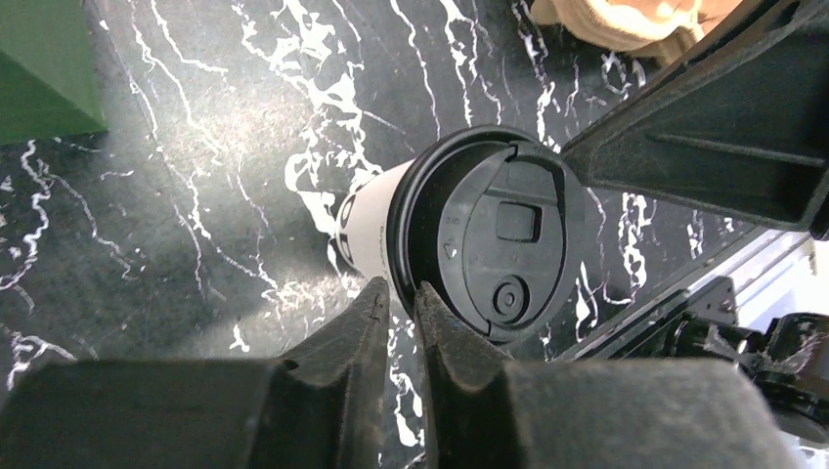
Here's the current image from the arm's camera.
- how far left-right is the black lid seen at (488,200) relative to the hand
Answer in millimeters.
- 31 mm to the right
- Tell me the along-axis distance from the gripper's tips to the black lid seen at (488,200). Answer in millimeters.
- 23 mm
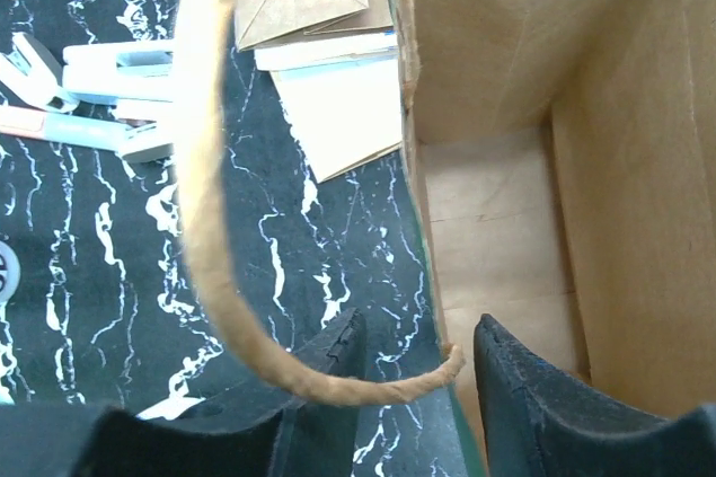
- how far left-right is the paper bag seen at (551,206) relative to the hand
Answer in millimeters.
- 102 mm to the right
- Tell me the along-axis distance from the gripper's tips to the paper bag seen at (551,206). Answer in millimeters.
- 198 mm
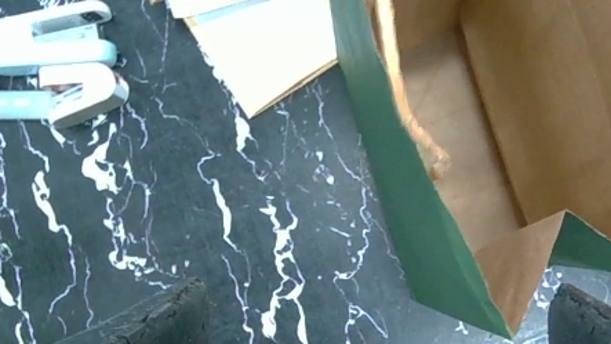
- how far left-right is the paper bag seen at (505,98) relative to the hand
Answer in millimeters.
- 87 mm to the right
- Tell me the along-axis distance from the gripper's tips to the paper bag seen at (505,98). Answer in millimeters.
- 257 mm
